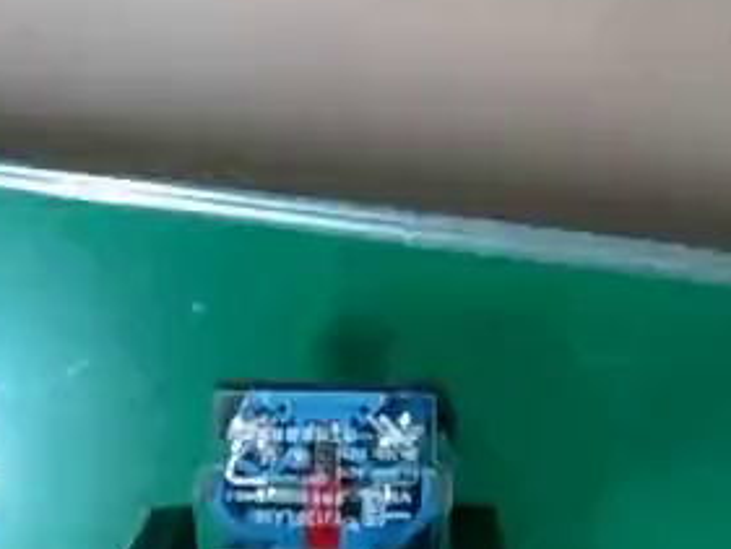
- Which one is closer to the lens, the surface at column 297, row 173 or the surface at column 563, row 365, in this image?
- The surface at column 563, row 365.
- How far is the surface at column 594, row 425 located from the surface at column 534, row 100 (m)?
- Around 0.090 meters.
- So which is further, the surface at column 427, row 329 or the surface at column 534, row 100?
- The surface at column 534, row 100.
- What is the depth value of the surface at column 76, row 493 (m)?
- Around 0.198 meters.
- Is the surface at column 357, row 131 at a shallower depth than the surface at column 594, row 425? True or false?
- False.
